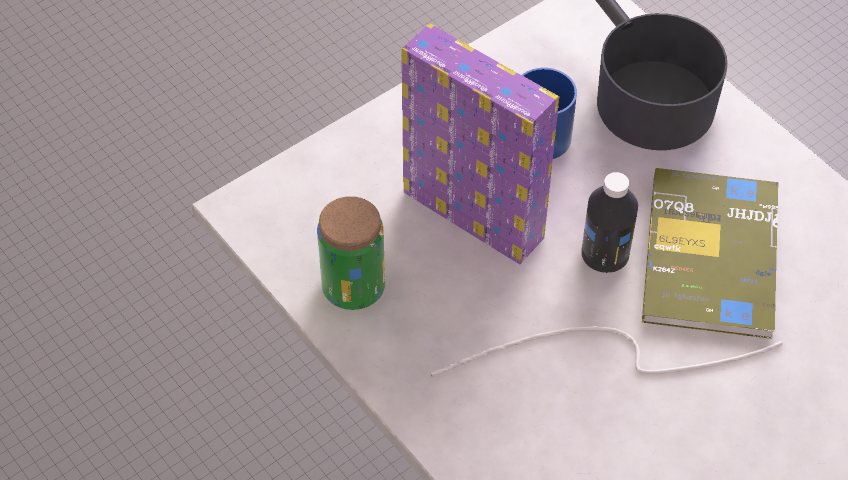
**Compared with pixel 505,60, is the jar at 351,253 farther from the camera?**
no

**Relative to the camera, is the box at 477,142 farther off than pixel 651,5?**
no

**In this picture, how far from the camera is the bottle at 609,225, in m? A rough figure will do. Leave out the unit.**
2.0

